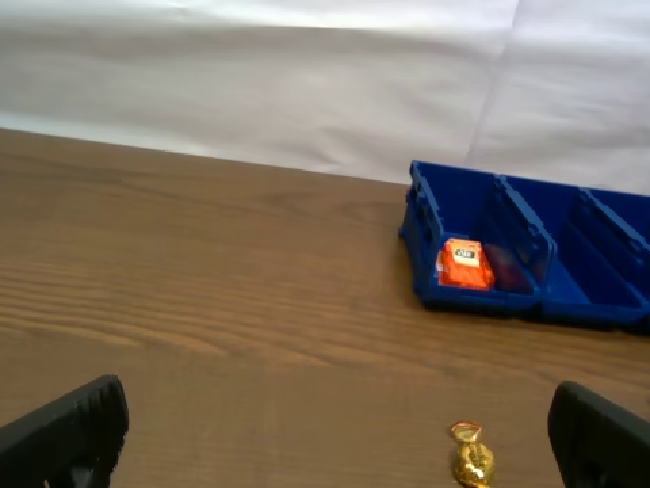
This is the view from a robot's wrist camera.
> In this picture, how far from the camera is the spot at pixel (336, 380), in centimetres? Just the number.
31.7
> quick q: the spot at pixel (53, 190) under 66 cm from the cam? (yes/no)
Yes
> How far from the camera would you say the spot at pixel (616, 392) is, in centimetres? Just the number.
35.0
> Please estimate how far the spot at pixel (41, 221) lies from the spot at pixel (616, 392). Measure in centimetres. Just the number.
53.7
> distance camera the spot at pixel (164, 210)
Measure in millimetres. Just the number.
475
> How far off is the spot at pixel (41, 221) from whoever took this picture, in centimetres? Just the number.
42.5
